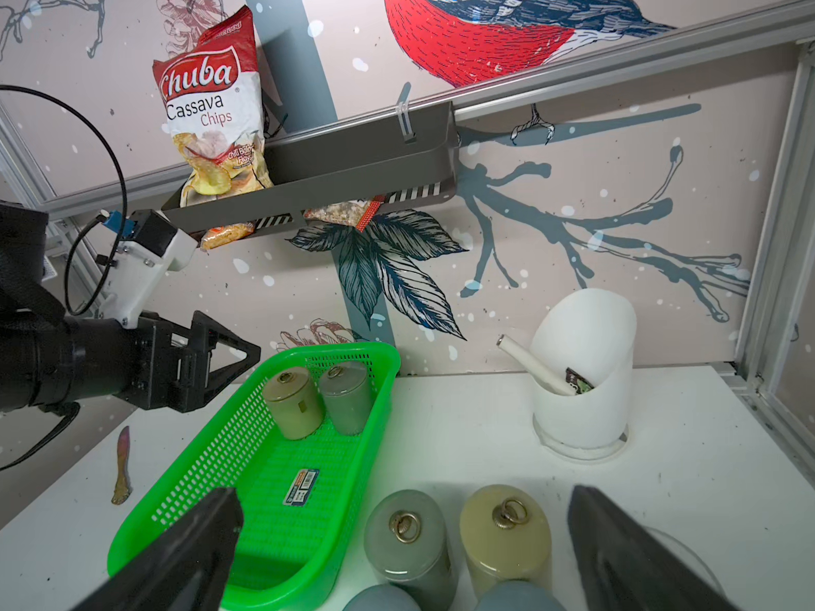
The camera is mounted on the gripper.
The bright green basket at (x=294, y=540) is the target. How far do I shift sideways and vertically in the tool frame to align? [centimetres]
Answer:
Move the gripper 13.6cm left and 35.0cm down.
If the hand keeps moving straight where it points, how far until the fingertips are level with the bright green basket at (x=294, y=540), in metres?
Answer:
About 0.203m, forward only.
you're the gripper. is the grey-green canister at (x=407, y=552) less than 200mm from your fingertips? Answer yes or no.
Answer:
no
